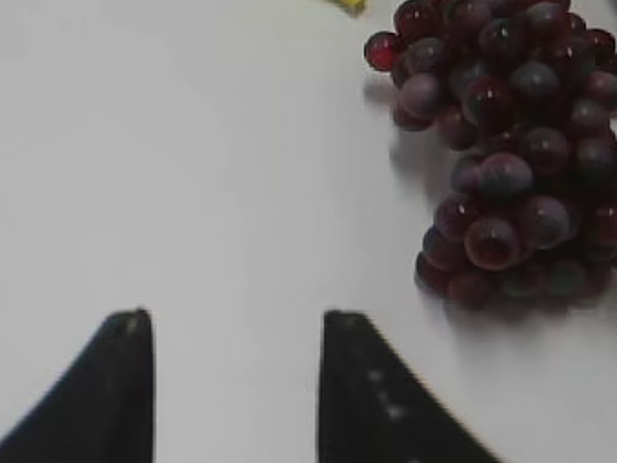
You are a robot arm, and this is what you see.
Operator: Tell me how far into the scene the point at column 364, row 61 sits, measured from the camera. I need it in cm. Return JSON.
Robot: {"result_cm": 42}
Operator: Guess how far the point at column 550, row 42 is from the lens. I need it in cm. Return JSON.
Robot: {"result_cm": 35}
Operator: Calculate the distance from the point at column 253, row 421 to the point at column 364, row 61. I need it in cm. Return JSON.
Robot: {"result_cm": 18}
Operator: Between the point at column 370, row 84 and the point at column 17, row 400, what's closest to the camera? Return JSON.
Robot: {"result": "point at column 17, row 400"}
